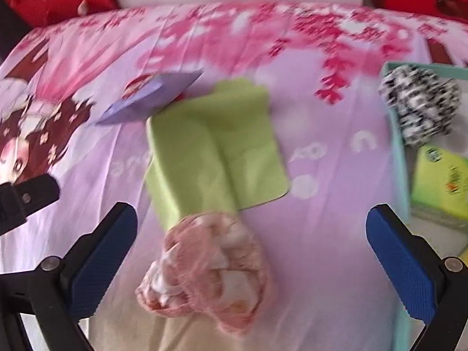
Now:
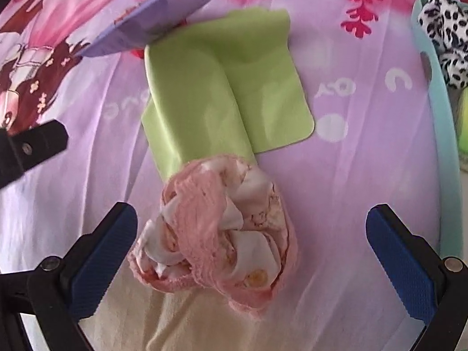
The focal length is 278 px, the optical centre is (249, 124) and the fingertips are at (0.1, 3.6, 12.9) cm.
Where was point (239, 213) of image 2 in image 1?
[225, 256]
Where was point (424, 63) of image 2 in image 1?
[387, 125]
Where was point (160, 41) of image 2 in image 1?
[160, 113]
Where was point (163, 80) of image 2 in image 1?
[163, 146]
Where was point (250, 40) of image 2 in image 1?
[235, 113]
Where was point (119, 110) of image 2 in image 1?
[124, 168]
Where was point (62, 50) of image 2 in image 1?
[69, 106]
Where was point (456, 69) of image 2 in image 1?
[412, 131]
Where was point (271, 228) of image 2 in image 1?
[250, 269]
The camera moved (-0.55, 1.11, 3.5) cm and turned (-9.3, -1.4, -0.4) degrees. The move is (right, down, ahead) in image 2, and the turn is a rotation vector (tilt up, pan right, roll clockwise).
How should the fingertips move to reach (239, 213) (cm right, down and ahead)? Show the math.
Same point in image 1: (225, 256)
Lens distortion: too large to triangulate
Depth ≈ 9.9 cm
Right of the camera = (x − centre x) × depth / focal length = (239 − 249) × 9.9 / 278 = -0.4 cm
Down from the camera = (y − centre y) × depth / focal length = (213 − 124) × 9.9 / 278 = 3.2 cm
From the fingertips = (right, down, depth) − fingertips = (-0.4, 3.2, 9.9) − (0.1, 3.6, 12.9) = (-0.5, -0.4, -3.0) cm
Between the fingers? maybe
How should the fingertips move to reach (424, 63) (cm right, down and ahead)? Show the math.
Same point in image 1: (387, 125)
Lens distortion: too large to triangulate
Depth ≈ 16.3 cm
Right of the camera ≈ 12.3 cm
Down from the camera ≈ -4.2 cm
From the fingertips = (right, down, depth) − fingertips = (12.3, -4.2, 16.3) − (0.1, 3.6, 12.9) = (12.2, -7.8, 3.4) cm
Between the fingers? no
